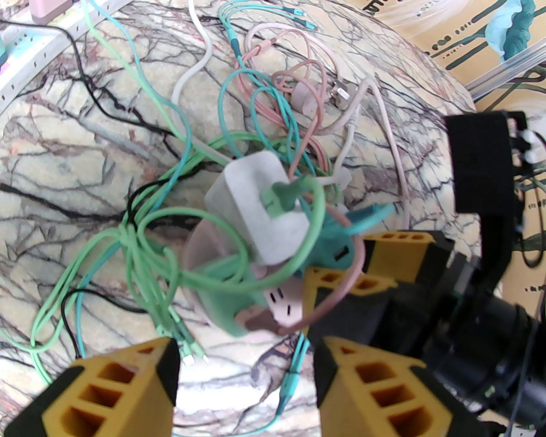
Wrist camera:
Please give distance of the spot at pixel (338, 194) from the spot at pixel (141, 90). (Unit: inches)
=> A string stretched from the spot at pixel (338, 194) to the spot at pixel (141, 90) would measure 8.0 inches.
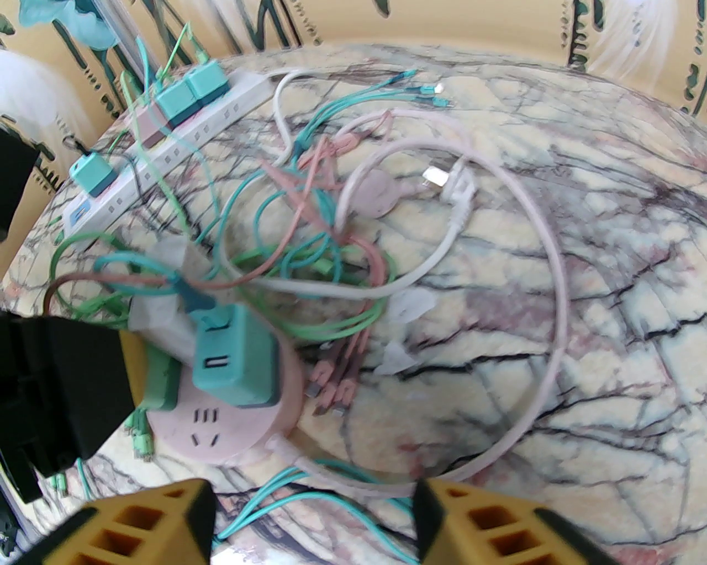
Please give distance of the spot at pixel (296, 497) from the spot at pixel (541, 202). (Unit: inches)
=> A string stretched from the spot at pixel (296, 497) to the spot at pixel (541, 202) would measure 10.1 inches.
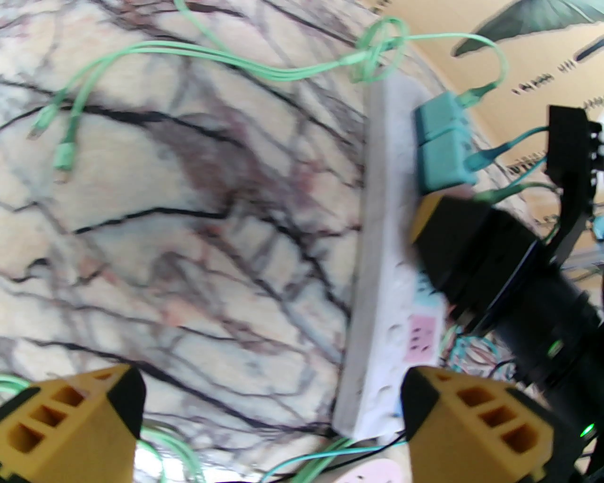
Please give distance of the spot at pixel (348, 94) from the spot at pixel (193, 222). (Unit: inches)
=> A string stretched from the spot at pixel (348, 94) to the spot at pixel (193, 222) would measure 6.8 inches.
